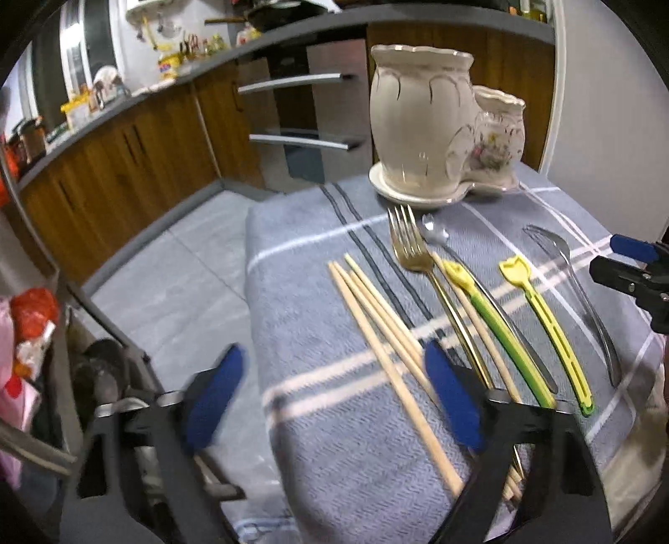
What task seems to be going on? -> Utensils on the table are probably being picked up and sorted into the ceramic holder.
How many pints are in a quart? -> Two pints
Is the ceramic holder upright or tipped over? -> Upright
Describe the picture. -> A gripper with blue pads is over a cloth-covered table in a kitchen, with chopsticks, forks and other utensils laid out in front of a cream ceramic holder.
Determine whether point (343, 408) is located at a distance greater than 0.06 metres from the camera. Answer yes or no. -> Yes.
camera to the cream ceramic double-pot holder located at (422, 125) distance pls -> 0.161 metres.
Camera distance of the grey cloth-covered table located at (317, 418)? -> 0.122 metres.
